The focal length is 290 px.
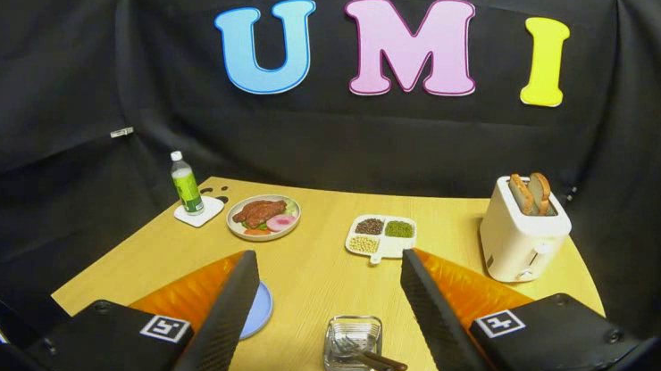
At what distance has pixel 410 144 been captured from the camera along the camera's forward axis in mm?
838

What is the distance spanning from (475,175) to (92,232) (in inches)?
56.04

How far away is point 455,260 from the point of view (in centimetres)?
57.2

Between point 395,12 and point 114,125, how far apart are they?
1166mm

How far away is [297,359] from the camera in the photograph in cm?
38.6

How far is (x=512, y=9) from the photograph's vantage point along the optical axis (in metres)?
0.556

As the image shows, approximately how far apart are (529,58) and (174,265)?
44.37 inches

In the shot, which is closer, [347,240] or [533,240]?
[533,240]

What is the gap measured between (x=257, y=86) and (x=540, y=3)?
3.111ft

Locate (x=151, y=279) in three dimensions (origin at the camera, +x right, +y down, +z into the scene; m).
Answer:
(-0.401, 0.264, 0.547)

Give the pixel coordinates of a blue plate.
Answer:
(258, 309)

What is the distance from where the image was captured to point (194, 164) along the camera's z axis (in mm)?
1099

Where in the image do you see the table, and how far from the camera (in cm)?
(306, 273), 59.2 cm

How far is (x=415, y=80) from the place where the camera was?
2.418 ft

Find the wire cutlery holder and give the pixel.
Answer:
(353, 344)

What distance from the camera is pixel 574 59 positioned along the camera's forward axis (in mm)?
573

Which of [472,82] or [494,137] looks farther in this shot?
[494,137]

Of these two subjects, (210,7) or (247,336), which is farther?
(210,7)

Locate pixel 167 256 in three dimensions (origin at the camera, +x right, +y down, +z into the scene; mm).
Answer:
(-400, 218, 632)

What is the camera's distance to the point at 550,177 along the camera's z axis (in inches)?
30.95
